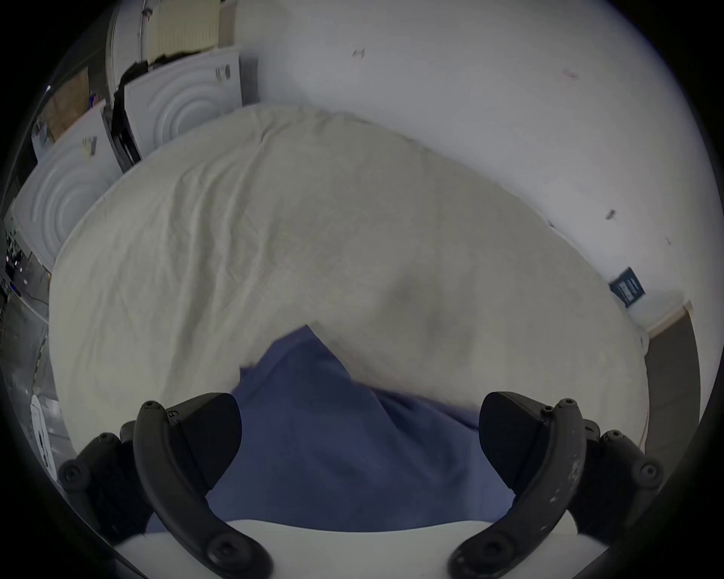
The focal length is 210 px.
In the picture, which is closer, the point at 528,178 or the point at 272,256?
the point at 272,256

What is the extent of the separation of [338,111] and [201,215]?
62.4 cm

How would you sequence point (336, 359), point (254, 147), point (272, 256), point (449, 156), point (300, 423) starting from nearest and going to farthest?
1. point (300, 423)
2. point (336, 359)
3. point (272, 256)
4. point (254, 147)
5. point (449, 156)

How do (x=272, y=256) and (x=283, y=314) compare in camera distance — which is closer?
(x=283, y=314)

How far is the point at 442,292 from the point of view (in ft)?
0.834

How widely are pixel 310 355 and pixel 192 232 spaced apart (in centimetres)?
24.9

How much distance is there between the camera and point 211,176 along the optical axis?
30.6 centimetres

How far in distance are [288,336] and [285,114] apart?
713mm

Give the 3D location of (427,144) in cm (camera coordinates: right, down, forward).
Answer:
(21.5, -48.0, 57.9)

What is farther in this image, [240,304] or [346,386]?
[240,304]

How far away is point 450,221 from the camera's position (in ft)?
1.099

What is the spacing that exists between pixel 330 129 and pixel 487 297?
55.5 cm

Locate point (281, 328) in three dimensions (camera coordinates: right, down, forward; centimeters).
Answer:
(-8.0, 3.8, 20.0)

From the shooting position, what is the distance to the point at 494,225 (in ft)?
1.181

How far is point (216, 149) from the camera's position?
36.3cm

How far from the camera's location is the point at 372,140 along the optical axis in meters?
0.462

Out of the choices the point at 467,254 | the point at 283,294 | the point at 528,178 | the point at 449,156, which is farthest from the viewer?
the point at 449,156

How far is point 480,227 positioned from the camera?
1.131ft

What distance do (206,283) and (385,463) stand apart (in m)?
0.259

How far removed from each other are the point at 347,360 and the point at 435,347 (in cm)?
9.4

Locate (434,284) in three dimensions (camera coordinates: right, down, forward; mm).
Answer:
(91, -7, 258)

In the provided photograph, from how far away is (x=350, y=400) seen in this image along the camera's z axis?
163mm

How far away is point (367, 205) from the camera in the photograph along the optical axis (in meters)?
0.316
